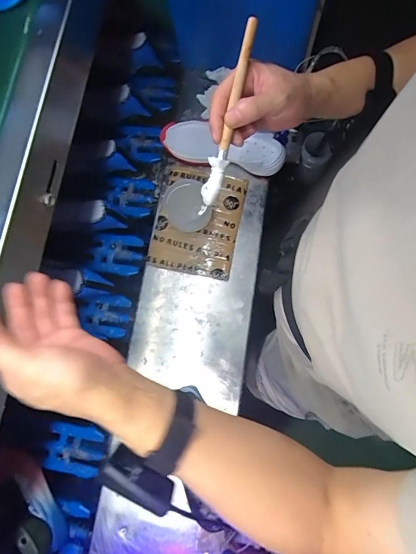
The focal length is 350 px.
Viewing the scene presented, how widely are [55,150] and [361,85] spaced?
0.38 meters

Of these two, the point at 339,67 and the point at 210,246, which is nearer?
the point at 339,67

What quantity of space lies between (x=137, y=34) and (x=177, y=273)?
60.9 centimetres

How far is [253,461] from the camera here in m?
0.31

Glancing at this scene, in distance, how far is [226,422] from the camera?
0.34m

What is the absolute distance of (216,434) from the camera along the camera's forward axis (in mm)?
315

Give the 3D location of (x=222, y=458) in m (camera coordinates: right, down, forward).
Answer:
(0.012, 0.155, 0.299)

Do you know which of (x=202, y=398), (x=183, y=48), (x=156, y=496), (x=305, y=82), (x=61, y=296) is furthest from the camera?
(x=183, y=48)

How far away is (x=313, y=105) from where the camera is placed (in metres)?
0.39

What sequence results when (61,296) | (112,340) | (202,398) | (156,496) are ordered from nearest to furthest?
1. (156,496)
2. (61,296)
3. (202,398)
4. (112,340)

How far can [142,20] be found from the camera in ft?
2.82

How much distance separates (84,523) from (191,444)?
601 millimetres

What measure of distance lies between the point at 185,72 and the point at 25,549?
1091 mm

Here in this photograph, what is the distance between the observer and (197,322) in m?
0.73

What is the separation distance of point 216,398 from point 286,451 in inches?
15.10

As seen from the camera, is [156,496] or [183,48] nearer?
[156,496]

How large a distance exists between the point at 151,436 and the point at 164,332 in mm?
447

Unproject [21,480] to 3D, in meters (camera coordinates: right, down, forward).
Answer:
(-0.369, 0.405, 0.694)

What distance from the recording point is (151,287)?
0.76m

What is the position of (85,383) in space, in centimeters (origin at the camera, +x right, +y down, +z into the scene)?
(-9.8, 8.6, 28.0)

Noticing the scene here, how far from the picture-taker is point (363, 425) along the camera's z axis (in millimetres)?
499

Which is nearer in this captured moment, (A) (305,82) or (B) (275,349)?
(A) (305,82)

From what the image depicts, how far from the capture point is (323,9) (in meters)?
0.70
